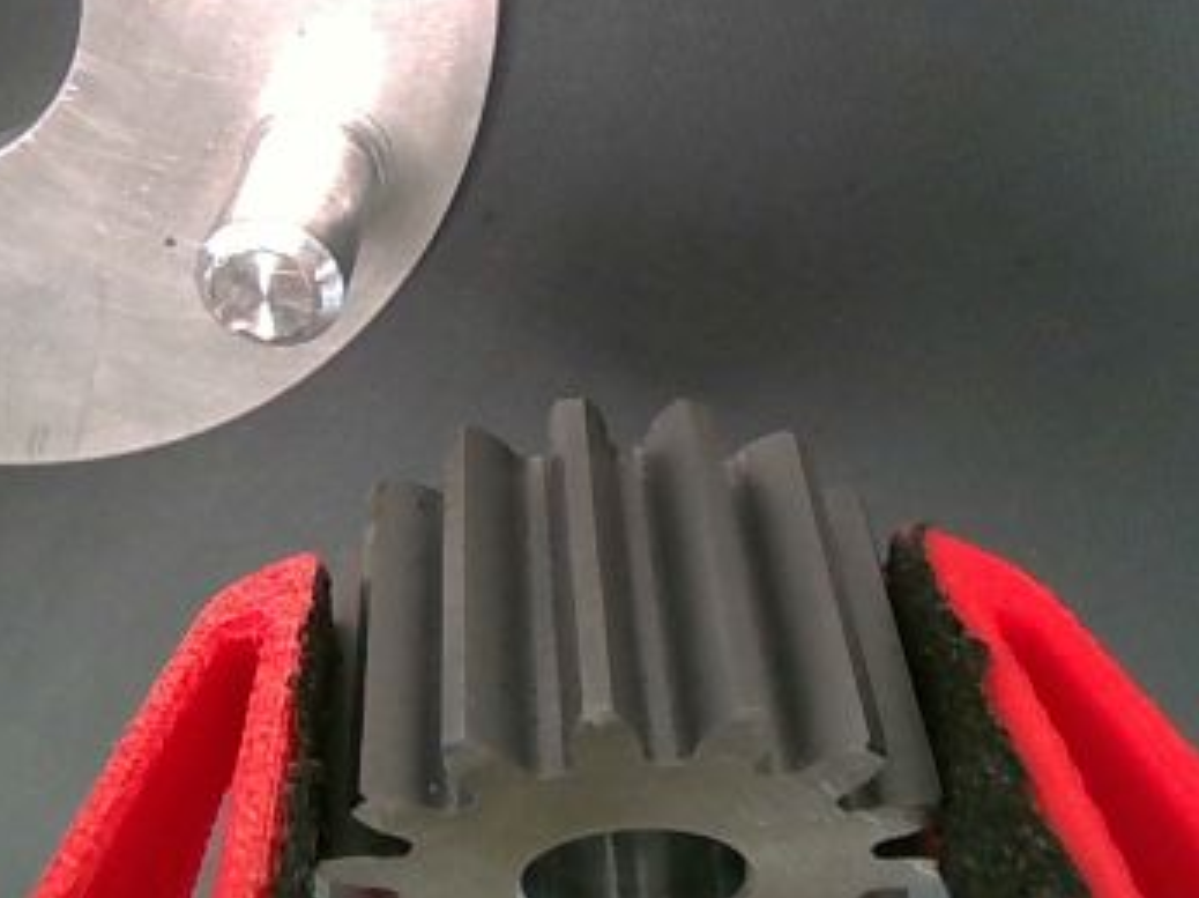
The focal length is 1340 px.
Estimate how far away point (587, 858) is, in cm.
9.6
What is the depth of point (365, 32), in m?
0.131
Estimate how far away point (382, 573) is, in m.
0.088
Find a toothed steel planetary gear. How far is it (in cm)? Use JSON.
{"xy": [632, 705], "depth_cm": 7.7}
